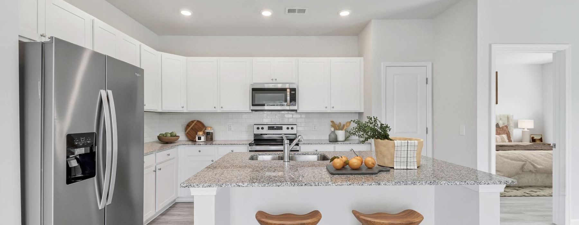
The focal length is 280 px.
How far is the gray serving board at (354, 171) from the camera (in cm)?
171.2
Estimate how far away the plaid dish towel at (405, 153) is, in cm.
178.5
